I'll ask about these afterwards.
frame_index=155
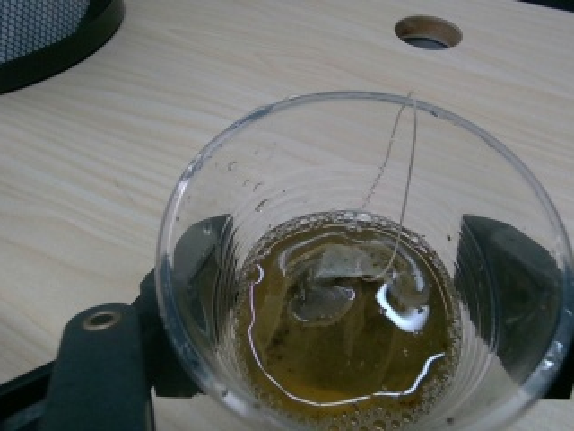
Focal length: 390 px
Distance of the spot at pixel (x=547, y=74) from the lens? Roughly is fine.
248 mm.

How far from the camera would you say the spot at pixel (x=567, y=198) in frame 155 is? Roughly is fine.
186 mm.

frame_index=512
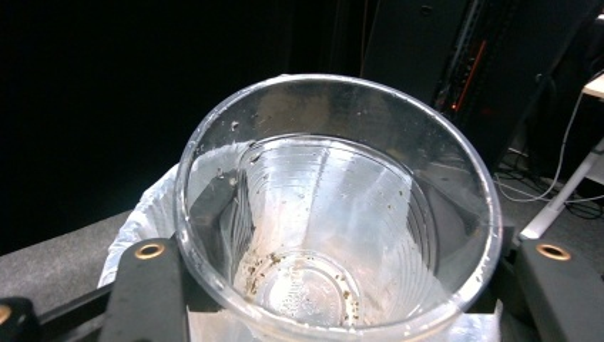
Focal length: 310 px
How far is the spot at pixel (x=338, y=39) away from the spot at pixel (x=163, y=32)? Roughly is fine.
758 mm.

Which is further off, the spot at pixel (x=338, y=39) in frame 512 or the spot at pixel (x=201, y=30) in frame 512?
The spot at pixel (x=338, y=39) in frame 512.

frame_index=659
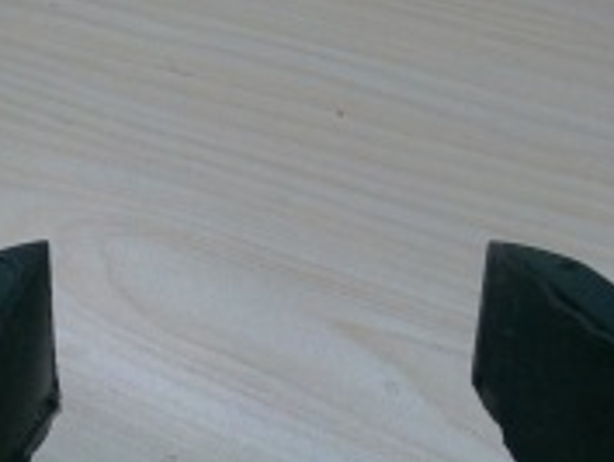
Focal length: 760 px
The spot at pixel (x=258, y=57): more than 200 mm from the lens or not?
Yes.

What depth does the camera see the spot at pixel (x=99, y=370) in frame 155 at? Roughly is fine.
58 mm.

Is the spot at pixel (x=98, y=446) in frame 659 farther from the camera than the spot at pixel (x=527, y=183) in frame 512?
No.

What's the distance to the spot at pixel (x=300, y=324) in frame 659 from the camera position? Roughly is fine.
198 mm.

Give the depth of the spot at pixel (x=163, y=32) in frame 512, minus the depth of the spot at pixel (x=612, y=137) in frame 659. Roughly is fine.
732 mm.

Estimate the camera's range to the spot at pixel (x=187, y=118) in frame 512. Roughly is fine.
1225 mm.

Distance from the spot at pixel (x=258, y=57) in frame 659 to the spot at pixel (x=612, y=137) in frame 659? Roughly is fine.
124 mm.

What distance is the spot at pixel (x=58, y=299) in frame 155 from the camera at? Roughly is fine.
164 mm.

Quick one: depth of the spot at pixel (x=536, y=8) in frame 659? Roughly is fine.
322 mm.

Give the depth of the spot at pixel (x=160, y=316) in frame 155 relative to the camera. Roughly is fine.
73 mm.

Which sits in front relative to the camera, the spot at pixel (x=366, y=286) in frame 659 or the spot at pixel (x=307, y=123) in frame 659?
The spot at pixel (x=366, y=286) in frame 659.

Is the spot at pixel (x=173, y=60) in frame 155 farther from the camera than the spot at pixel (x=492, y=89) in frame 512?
No.

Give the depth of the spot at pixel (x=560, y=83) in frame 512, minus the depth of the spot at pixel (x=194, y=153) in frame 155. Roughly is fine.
1347 mm.

